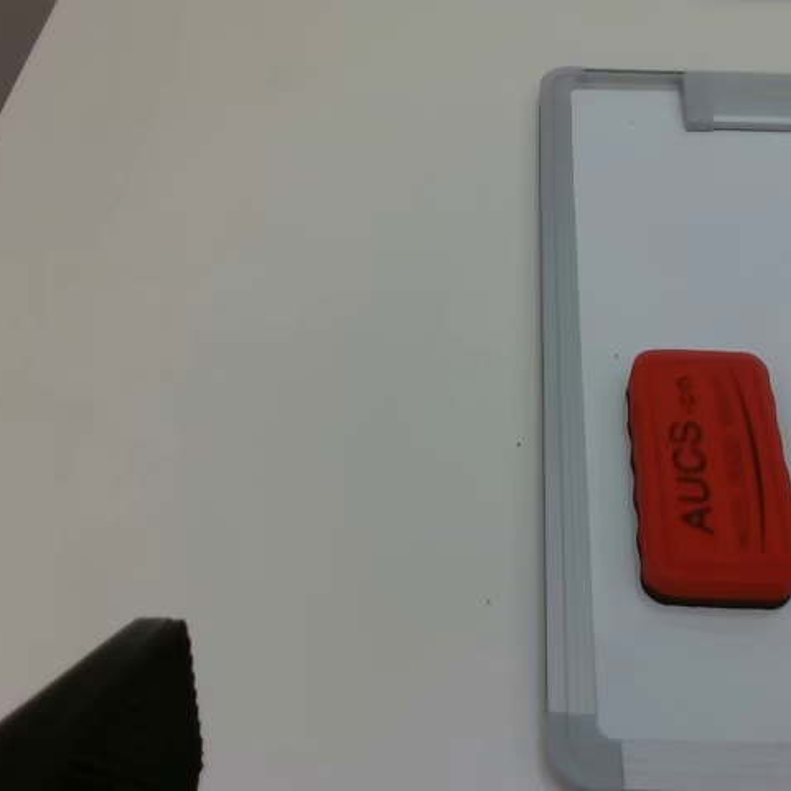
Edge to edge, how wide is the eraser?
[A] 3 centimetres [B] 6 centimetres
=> B
